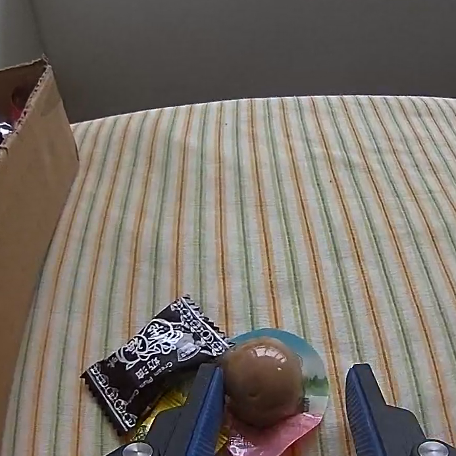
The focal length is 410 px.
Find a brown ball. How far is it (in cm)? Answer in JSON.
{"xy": [261, 369], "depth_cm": 11.6}
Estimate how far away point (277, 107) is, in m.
0.23
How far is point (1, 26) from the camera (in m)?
0.37
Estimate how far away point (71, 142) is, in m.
0.18
